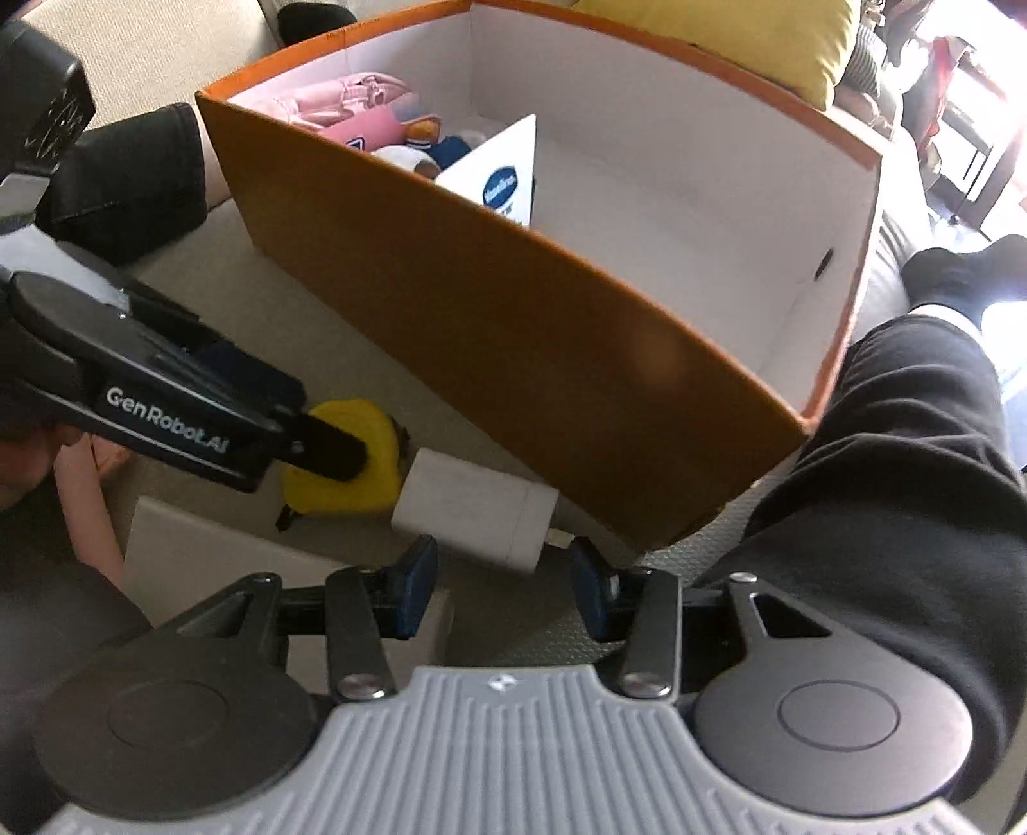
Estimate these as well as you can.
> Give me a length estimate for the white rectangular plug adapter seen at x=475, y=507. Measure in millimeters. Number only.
52
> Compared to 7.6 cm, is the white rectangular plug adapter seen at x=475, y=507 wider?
No.
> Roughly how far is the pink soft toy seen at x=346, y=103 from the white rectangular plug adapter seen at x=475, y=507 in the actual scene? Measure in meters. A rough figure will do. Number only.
0.20
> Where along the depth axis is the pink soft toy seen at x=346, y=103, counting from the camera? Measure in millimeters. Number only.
188
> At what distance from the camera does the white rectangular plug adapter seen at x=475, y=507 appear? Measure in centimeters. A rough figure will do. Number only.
16
